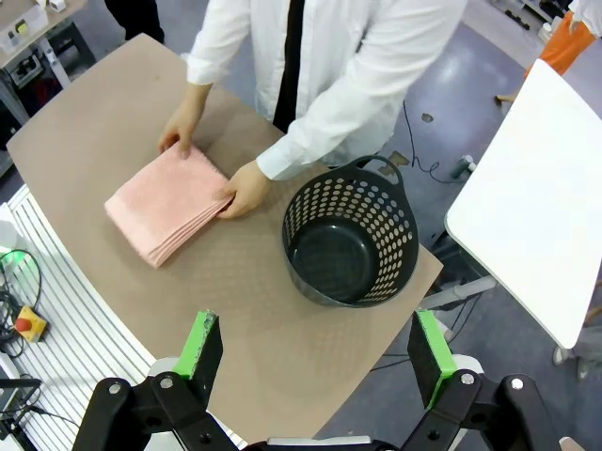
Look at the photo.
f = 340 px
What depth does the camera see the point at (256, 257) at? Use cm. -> 73.8
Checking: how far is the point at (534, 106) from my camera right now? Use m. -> 1.069
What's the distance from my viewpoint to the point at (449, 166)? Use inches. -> 77.7
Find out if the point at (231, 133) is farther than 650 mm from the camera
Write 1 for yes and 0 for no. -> 1
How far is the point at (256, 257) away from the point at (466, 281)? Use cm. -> 106.2
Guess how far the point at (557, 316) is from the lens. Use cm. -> 78.4
